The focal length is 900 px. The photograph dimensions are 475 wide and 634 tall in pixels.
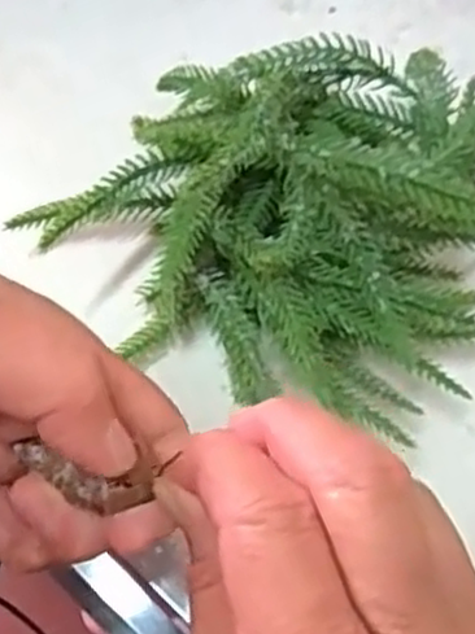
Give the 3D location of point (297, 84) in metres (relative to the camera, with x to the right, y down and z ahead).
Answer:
(0.019, -0.076, 0.307)

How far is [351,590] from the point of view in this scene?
0.17m

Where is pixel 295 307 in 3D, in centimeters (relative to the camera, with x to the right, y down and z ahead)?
(1.9, -0.2, 30.3)

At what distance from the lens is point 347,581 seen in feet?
0.54

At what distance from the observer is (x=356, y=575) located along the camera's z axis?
0.544 feet

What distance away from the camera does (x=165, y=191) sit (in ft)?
1.04

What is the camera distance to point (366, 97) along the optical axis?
12.46 inches

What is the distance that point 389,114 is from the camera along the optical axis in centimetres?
31.7

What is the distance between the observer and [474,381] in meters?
0.33

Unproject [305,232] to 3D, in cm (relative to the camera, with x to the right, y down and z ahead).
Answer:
(2.1, -2.6, 29.0)

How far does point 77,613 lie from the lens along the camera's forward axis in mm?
928

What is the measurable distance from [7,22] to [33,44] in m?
0.01

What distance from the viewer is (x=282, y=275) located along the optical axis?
298 millimetres

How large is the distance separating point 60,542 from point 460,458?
0.16m
